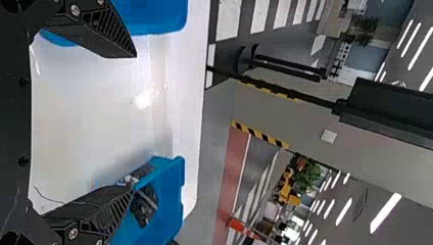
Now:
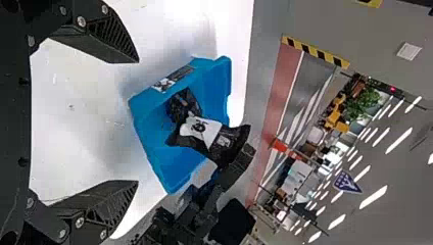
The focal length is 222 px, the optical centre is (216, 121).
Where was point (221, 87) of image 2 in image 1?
[176, 180]
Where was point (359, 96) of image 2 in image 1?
[305, 169]
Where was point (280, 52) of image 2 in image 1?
[230, 134]
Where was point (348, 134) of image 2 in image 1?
[301, 206]
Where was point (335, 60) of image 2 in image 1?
[277, 142]
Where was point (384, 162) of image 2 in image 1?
[336, 235]
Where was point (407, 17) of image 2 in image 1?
[322, 111]
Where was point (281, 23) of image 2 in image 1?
[229, 111]
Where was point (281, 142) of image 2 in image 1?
[238, 221]
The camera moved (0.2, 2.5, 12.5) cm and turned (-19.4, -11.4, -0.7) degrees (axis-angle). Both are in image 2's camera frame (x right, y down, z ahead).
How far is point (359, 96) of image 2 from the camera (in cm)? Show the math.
In image 1: (305, 169)
Lens distortion: small
With the camera's turn undone = (305, 169) rotated by (19.4, 11.4, 0.7) degrees = (359, 95)
Disparity in y = 95 − 96 = -1 px, too small to triangulate
Depth by eye ≈ 915.5 cm
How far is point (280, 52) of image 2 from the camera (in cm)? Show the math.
In image 1: (230, 134)
Lens distortion: small
With the camera's turn undone = (230, 134) rotated by (19.4, 11.4, 0.7) degrees = (278, 56)
Disparity in y = 56 − 52 = 4 px, too small to triangulate
Depth by eye ≈ 281.6 cm
